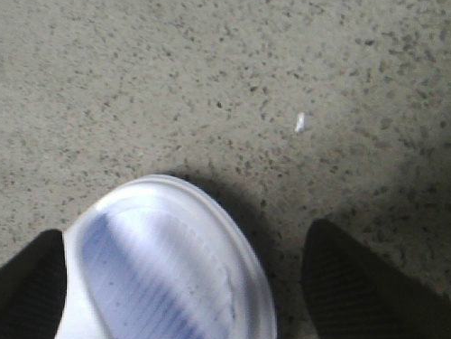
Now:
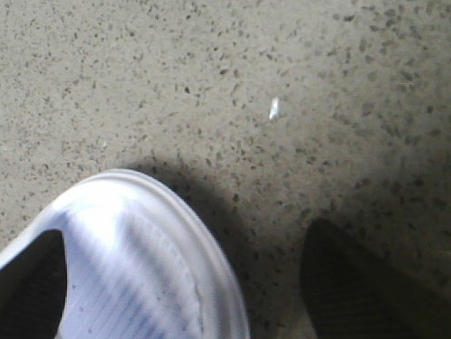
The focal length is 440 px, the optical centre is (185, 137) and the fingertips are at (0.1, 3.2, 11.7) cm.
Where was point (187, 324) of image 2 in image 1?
[218, 315]
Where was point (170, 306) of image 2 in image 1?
[202, 299]
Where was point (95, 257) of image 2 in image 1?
[132, 255]
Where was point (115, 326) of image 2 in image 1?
[150, 319]
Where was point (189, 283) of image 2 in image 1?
[222, 276]
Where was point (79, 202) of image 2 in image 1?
[118, 204]
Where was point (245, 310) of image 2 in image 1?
[273, 303]
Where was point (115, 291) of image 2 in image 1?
[150, 286]
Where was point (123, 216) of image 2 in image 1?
[159, 216]
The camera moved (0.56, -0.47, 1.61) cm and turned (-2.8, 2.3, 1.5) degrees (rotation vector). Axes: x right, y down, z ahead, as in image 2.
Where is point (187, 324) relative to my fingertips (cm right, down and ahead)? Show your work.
Match in image 1: (218, 315)
Lens distortion: small
Without the rotation = (218, 315) rotated by (2.8, -2.3, -1.5) degrees = (204, 289)
Parallax in y = 289 - 324 = -35 px
Pixels from centre = 289 - 137 = 152 px
Depth = (focal length * move down - pixels from centre * move ahead) / parallax = (440 * (-0.47) - 152 * 1.61) / (-35) = (-206.8 - 244.72) / (-35) = -451.52 / (-35) = 12.9 cm
Right of the camera = (x - centre x) * depth / focal length = (187 - 185) * 12.9 / 440 = 0.1 cm
Down from the camera = (y - centre y) * depth / focal length = (324 - 137) * 12.9 / 440 = 5.5 cm
Offset = (right, down, depth) - fingertips = (0.1, 5.5, 12.9) - (0.1, 3.2, 11.7) = (0.0, 2.3, 1.2) cm
Between the fingers? no
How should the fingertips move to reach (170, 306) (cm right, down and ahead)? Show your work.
Match in image 1: (202, 299)
Lens distortion: small
Without the rotation = (202, 299) rotated by (2.8, -2.3, -1.5) degrees = (188, 275)
Parallax in y = 275 - 306 = -31 px
Pixels from centre = 275 - 137 = 138 px
Depth = (focal length * move down - pixels from centre * move ahead) / parallax = (440 * (-0.47) - 138 * 1.61) / (-31) = (-206.8 - 222.18) / (-31) = -428.98 / (-31) = 13.8 cm
Right of the camera = (x - centre x) * depth / focal length = (170 - 185) * 13.8 / 440 = -0.5 cm
Down from the camera = (y - centre y) * depth / focal length = (306 - 137) * 13.8 / 440 = 5.3 cm
Offset = (right, down, depth) - fingertips = (-0.5, 5.3, 13.8) - (0.1, 3.2, 11.7) = (-0.6, 2.1, 2.1) cm
Between the fingers? no
